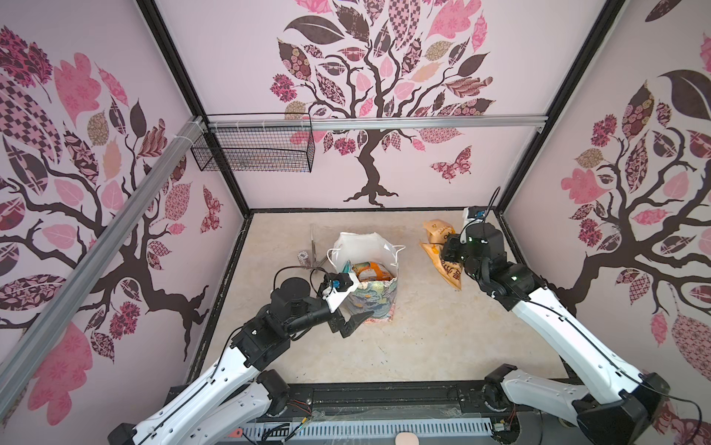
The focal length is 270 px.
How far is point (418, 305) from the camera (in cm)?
93.8
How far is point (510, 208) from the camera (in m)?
1.222
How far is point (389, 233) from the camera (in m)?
1.156
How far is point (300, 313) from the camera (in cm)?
52.6
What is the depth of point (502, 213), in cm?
127.1
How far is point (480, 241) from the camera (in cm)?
53.3
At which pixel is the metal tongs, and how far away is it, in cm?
(313, 244), 109.4 cm
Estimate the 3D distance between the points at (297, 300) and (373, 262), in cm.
50.3
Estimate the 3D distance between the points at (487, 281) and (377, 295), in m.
0.315
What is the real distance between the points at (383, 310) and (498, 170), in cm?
79.1
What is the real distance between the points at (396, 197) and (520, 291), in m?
0.806
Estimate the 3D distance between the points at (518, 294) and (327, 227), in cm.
82.4
